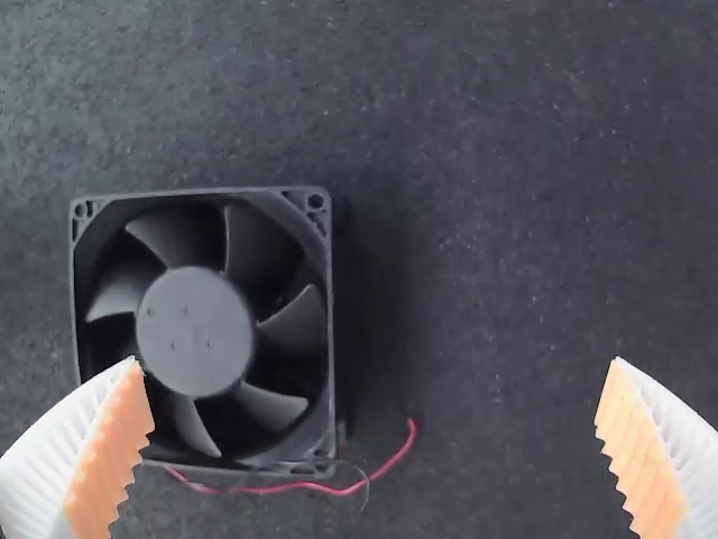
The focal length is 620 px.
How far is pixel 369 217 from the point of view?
21.5 cm

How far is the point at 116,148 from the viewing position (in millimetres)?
220

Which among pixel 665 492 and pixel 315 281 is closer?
pixel 665 492

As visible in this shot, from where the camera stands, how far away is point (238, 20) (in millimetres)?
215

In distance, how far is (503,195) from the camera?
0.696ft

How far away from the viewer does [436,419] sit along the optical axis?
218 millimetres

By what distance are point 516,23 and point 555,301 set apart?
10.6 centimetres

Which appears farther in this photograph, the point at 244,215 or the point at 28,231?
the point at 28,231

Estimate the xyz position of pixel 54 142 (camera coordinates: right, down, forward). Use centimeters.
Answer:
(-13.1, -5.9, 22.1)

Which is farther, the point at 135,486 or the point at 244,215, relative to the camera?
the point at 135,486

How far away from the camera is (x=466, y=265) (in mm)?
214

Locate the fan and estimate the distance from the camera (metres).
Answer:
[203,330], 0.188 metres

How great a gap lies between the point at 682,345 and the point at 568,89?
107mm

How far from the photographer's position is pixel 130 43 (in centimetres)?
21.8

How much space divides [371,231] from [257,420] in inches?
2.98

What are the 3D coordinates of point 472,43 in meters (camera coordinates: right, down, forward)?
(0.039, -0.089, 0.210)

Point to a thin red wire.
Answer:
(294, 484)

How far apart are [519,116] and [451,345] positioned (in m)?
0.09

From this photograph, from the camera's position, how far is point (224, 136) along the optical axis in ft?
0.71
